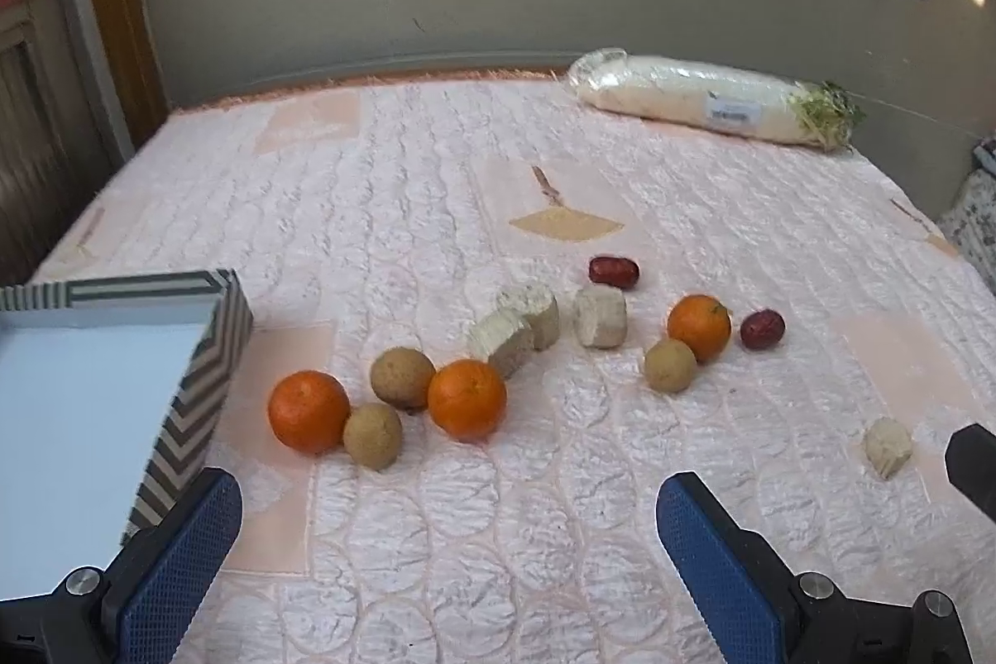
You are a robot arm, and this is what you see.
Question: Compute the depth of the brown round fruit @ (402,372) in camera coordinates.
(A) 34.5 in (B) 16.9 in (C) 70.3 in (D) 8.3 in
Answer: D

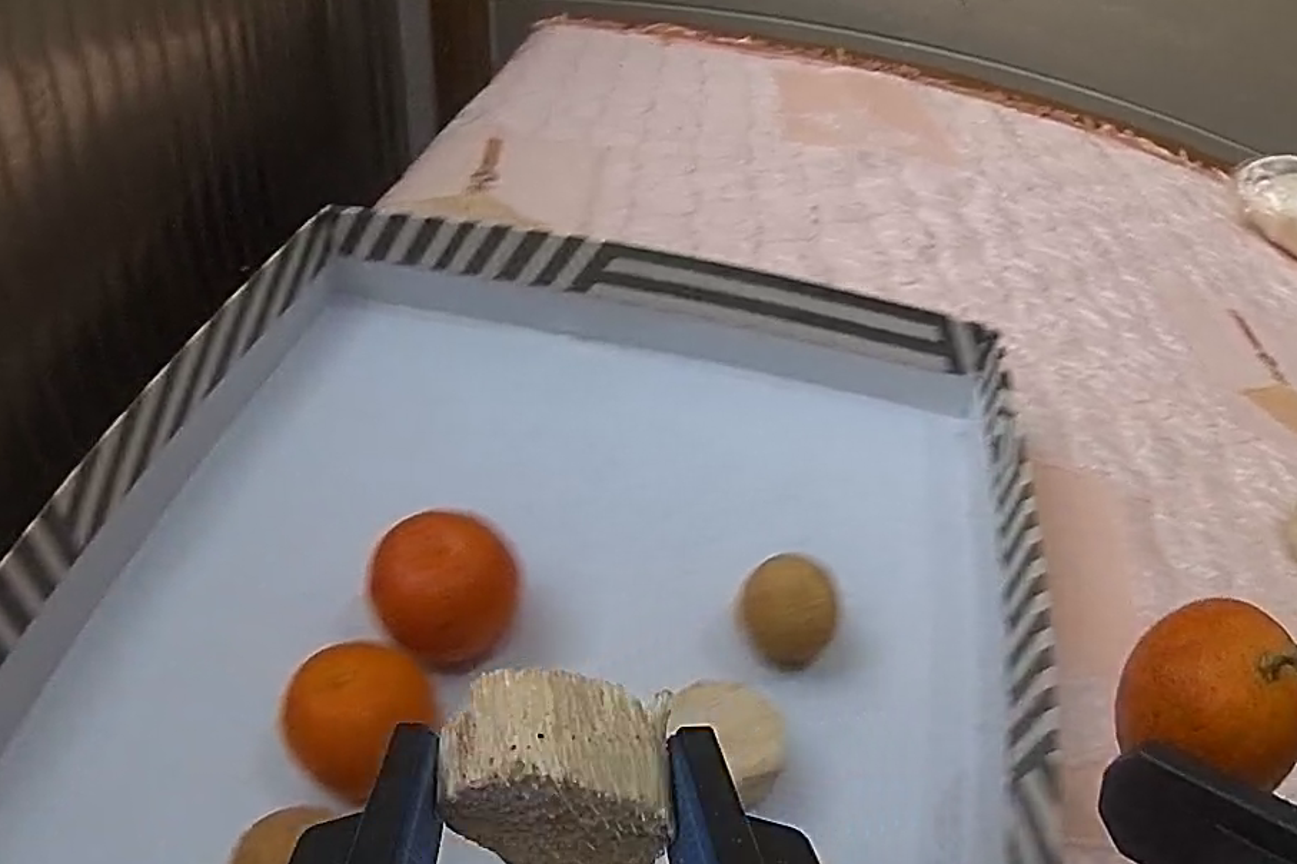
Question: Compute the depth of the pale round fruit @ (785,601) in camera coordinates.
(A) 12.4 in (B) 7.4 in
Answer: B

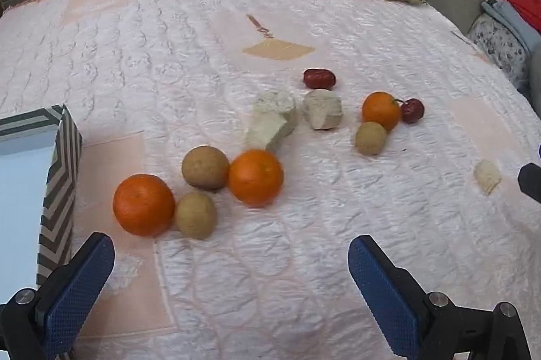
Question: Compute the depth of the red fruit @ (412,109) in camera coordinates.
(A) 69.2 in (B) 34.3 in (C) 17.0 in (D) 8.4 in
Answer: D

